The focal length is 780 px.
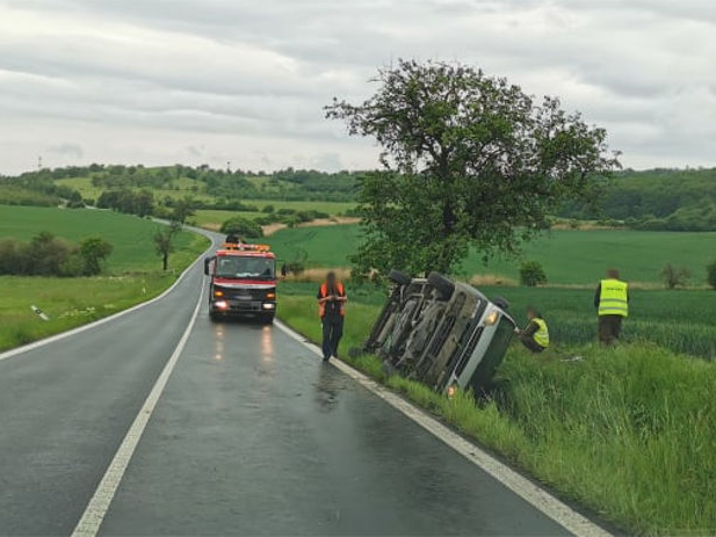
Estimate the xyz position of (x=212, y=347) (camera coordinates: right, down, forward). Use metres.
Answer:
(-3.25, 1.77, 17.58)

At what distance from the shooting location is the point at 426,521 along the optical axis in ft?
16.7

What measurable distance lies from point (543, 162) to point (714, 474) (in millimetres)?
12617

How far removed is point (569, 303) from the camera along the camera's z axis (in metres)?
36.4

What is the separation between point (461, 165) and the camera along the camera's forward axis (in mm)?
17975

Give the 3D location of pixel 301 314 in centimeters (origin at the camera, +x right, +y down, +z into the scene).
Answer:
(-199, 163, 2751)

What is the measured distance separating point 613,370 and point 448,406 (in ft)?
9.68

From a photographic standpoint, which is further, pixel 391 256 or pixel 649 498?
pixel 391 256

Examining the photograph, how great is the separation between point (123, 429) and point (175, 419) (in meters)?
0.74

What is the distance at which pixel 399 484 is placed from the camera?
6.01 m

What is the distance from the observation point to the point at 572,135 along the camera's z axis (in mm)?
17650

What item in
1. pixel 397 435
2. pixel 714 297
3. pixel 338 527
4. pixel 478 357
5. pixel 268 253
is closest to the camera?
pixel 338 527

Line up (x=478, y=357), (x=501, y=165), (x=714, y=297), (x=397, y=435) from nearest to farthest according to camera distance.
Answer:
(x=397, y=435), (x=478, y=357), (x=501, y=165), (x=714, y=297)

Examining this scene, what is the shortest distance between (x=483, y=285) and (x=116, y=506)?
53.1 meters

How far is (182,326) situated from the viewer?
2461 cm

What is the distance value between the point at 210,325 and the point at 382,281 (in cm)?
786

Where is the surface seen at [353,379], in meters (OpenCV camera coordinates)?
(-0.07, 1.71, 12.05)

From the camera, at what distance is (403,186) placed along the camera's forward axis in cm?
1875

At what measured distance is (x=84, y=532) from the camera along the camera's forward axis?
187 inches

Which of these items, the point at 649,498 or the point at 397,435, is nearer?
the point at 649,498

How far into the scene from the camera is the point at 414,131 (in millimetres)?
18595

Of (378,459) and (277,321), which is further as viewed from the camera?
(277,321)

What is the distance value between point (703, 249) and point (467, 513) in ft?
257
